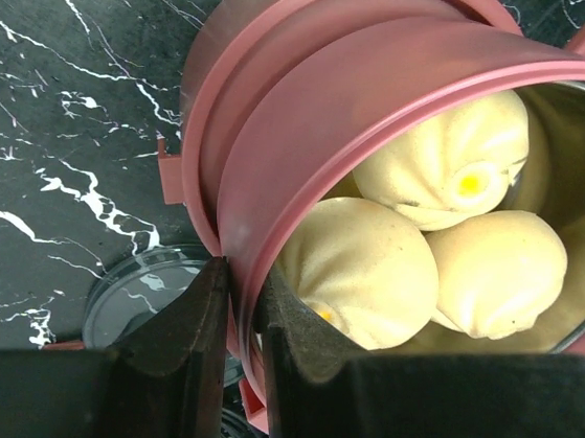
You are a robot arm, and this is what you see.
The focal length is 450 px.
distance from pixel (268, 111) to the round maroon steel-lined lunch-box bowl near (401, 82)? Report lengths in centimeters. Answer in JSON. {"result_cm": 4.2}
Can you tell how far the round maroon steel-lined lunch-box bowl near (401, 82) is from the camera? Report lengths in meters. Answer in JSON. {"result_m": 0.109}
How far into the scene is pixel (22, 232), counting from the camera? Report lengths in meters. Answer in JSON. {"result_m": 0.269}
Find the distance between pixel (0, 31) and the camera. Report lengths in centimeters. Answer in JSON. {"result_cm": 20.8}
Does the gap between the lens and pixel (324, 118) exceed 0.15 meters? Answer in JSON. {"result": false}
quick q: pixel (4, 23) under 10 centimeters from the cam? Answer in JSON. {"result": false}
